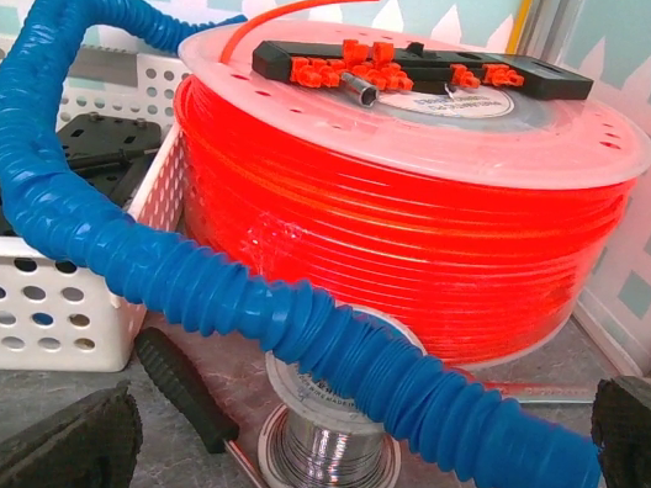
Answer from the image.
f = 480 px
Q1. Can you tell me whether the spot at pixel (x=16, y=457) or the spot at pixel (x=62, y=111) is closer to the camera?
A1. The spot at pixel (x=16, y=457).

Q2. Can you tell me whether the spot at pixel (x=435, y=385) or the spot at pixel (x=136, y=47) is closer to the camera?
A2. The spot at pixel (x=435, y=385).

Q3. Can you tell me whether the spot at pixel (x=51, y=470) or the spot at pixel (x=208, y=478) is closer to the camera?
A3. The spot at pixel (x=51, y=470).

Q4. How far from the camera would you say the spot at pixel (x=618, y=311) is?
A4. 39.9cm.

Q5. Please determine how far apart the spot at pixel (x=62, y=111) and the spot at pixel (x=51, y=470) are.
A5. 42.3cm.

